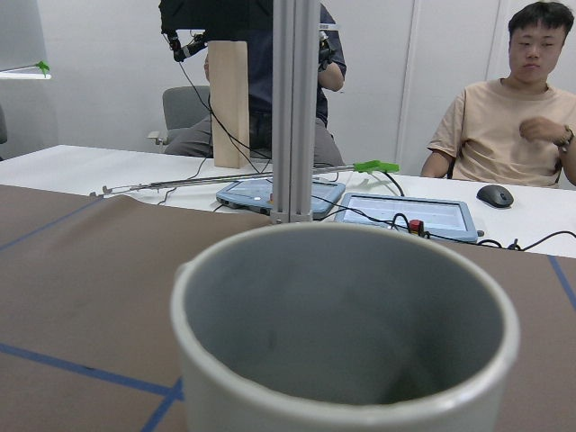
farther item, point 408,289 vs point 503,17: point 503,17
depth of point 434,28: 2.2m
point 229,168 distance from viewpoint: 1.4m
nearer to lens (point 409,317 / point 492,22): point 409,317
